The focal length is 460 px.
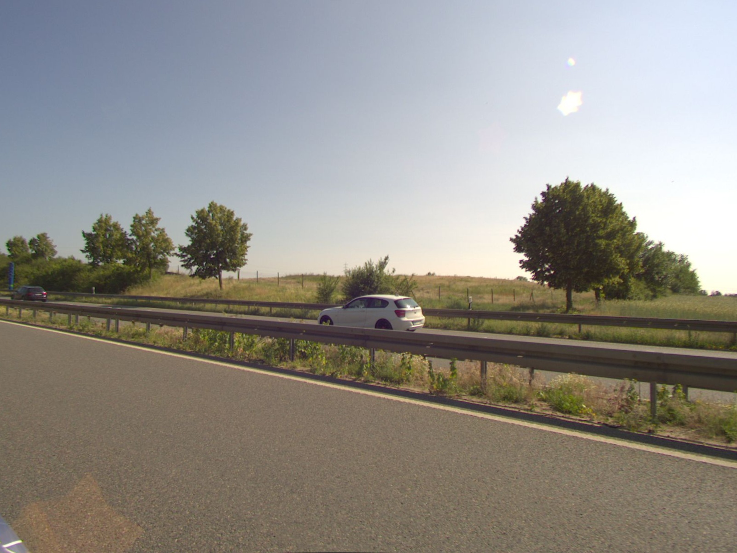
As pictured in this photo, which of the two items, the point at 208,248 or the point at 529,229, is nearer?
the point at 529,229

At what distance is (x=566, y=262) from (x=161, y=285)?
126ft

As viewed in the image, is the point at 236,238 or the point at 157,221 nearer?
the point at 236,238

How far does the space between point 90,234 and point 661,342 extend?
62967 millimetres

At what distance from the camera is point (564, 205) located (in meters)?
27.5

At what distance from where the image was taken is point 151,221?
152 ft

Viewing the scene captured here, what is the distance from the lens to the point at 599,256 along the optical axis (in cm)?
2601

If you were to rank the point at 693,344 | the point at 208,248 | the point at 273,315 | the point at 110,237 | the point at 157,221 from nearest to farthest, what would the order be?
the point at 693,344
the point at 273,315
the point at 208,248
the point at 157,221
the point at 110,237

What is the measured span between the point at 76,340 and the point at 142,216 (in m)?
40.0

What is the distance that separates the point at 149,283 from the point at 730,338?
4658 cm

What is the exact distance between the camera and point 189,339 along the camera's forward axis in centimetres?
1145

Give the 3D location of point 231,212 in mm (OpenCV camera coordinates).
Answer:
(-11341, -5113, 37235)

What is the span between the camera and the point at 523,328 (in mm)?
17371

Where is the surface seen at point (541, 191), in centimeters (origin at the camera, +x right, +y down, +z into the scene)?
(993, -476, 2717)

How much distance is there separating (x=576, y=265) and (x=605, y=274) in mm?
1522

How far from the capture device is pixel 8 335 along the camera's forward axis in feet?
41.3

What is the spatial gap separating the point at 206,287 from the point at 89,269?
2698cm

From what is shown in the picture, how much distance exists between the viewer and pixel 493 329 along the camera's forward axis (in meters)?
17.5

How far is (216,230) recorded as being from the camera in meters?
35.3

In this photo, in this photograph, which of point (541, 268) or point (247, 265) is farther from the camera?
point (247, 265)

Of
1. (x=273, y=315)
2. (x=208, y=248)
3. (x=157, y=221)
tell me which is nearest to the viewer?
(x=273, y=315)

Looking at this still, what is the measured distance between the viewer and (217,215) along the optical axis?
1442 inches

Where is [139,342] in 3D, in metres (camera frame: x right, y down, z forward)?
(-5.95, 1.66, 11.60)
